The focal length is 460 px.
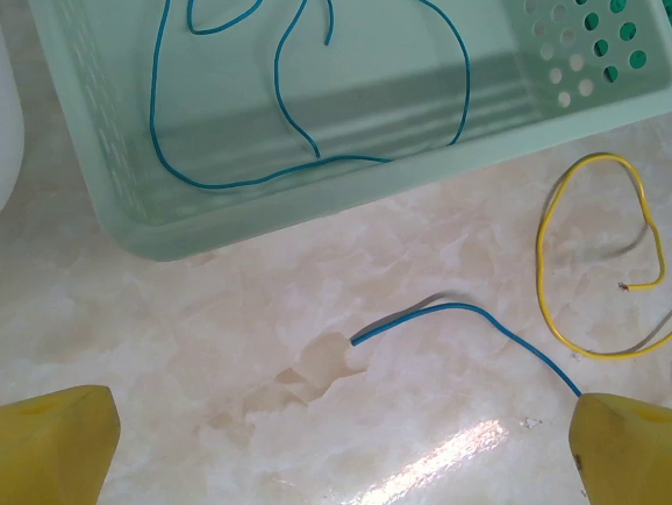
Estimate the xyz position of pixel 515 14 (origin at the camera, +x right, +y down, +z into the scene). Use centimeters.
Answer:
(10.9, -14.5, 27.3)

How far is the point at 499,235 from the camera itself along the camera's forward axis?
26.5 centimetres

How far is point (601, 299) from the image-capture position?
0.28 metres

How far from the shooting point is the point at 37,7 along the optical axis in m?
0.13

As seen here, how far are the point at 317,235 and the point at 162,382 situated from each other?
0.10 meters

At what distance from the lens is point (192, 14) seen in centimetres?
22.7

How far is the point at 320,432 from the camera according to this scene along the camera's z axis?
0.22 m

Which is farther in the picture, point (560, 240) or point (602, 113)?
point (560, 240)

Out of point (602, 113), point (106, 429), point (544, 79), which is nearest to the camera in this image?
point (106, 429)

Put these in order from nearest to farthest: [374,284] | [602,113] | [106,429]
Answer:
[106,429] → [602,113] → [374,284]

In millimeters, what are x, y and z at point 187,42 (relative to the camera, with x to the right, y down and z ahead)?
(-73, -104, 224)

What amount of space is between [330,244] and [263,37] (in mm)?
113

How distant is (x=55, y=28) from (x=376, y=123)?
155 mm

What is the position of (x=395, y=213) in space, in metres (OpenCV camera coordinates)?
(0.033, -0.021, 0.248)

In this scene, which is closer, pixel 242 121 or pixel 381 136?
pixel 242 121

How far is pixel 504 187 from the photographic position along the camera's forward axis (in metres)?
0.27

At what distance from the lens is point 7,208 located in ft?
0.65

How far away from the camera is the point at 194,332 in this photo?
0.21m

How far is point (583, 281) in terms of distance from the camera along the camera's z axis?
278mm

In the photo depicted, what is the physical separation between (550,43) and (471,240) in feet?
0.40

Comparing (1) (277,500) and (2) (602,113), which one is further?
(1) (277,500)

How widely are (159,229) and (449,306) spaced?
6.47 inches

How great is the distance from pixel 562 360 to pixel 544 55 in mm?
180
